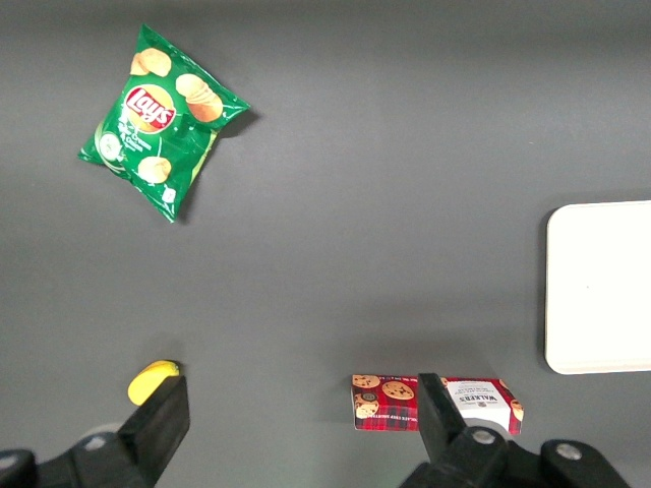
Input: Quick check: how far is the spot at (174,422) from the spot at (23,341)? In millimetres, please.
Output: 641 mm
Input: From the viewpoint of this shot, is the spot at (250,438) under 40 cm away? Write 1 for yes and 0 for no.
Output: 0
